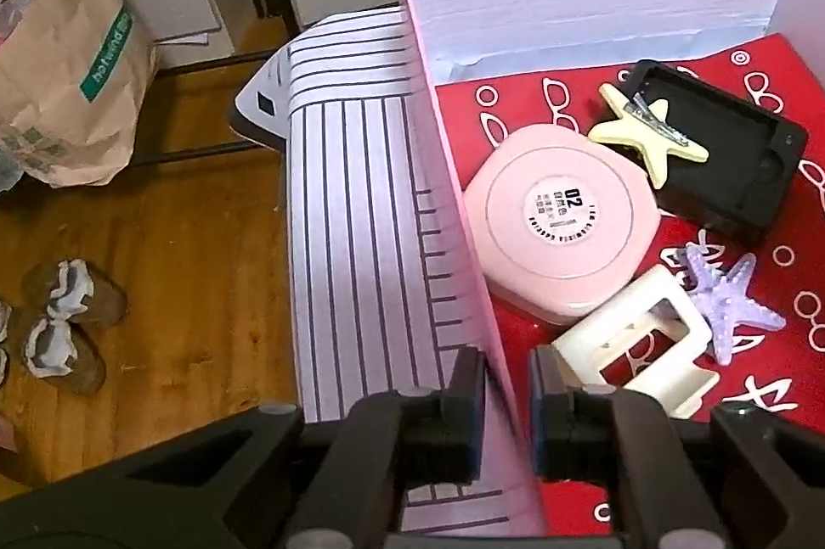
### Measure the width of the pink round compact at column 561, row 210 from the image. Round it. Reply in plain English.
The span of the pink round compact at column 561, row 210 from edge to edge is 7 centimetres.

### how far is the pink round compact at column 561, row 210 from the purple star clip at column 721, row 298 in real life
Round it. Reply in plain English.
From the purple star clip at column 721, row 298 to the pink round compact at column 561, row 210 it is 7 centimetres.

